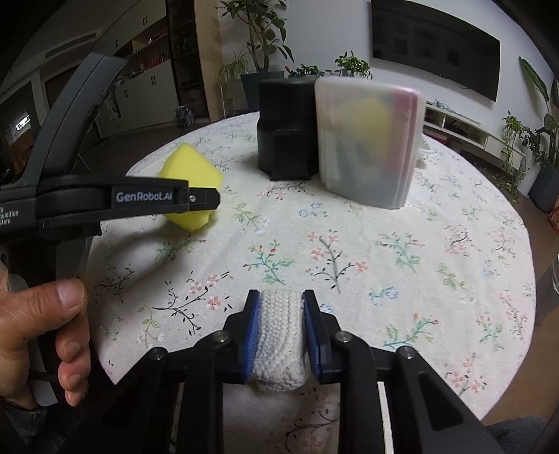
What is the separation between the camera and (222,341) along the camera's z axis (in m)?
0.072

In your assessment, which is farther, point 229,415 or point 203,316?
point 203,316

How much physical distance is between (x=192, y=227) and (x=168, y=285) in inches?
2.06

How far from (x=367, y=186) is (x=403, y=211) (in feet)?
0.161

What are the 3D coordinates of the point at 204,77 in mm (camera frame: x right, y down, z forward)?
(-834, -1826, 1732)

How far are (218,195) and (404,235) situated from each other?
168 mm

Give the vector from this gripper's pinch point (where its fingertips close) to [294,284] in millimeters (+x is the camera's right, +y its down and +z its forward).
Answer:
(9, -8, 19)

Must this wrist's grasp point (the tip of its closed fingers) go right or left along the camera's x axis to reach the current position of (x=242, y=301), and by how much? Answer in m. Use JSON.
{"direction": "left", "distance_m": 0.026}

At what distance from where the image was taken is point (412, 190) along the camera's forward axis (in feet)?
0.728

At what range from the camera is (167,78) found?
6.039 feet

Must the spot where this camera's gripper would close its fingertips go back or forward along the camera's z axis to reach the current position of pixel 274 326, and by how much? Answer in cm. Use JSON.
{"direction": "back", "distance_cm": 3.5}

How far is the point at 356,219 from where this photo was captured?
0.190 meters

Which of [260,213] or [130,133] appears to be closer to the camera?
[260,213]

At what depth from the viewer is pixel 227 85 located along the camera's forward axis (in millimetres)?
1912

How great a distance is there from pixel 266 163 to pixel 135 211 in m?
0.192

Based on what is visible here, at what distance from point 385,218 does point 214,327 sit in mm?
176

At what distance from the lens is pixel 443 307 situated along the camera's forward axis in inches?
4.75

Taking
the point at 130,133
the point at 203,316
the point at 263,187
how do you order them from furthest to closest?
1. the point at 130,133
2. the point at 263,187
3. the point at 203,316

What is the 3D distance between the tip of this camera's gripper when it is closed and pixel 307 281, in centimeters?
2.8

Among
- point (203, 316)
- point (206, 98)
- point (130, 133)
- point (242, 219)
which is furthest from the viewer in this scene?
point (130, 133)

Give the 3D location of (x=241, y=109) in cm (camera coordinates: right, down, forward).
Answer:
(-44.1, -154.8, 212.2)

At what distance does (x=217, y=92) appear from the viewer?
6.452 ft

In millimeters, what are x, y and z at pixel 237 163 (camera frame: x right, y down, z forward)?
(-59, -110, 281)

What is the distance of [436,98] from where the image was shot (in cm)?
127.0

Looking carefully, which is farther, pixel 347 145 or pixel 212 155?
pixel 212 155

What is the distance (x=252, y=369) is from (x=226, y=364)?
12 millimetres

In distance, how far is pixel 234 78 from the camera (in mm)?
1775
